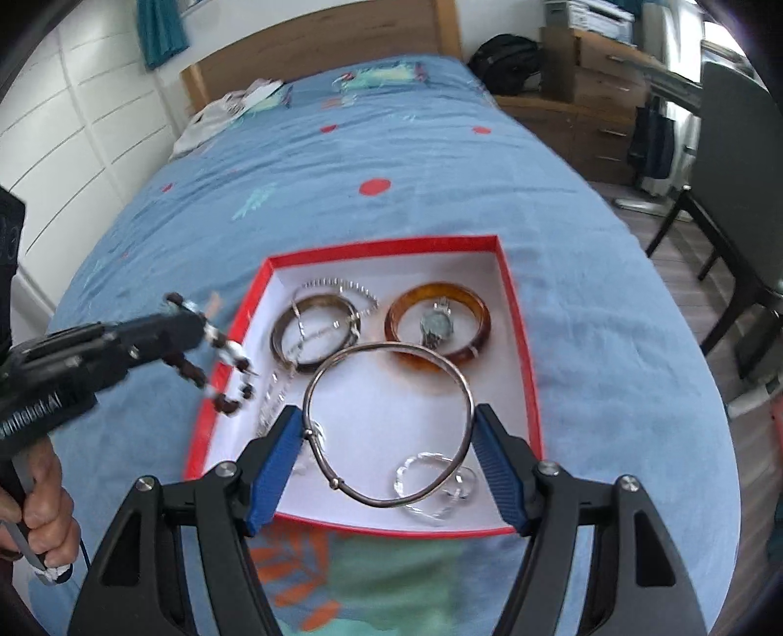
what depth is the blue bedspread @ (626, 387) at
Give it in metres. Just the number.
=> 0.160
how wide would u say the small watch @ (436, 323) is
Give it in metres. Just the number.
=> 0.024
